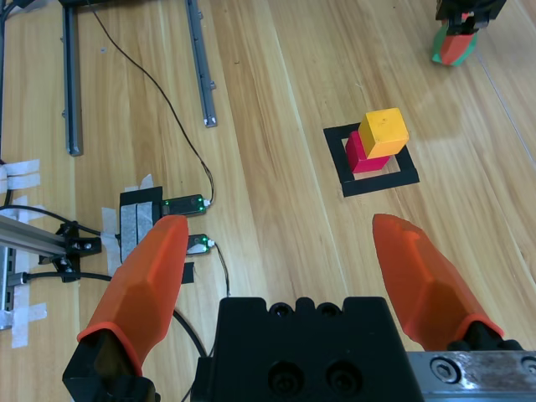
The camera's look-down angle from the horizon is 71 degrees.
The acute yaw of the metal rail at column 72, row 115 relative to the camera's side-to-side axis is 78 degrees.
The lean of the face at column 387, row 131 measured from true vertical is 87 degrees.
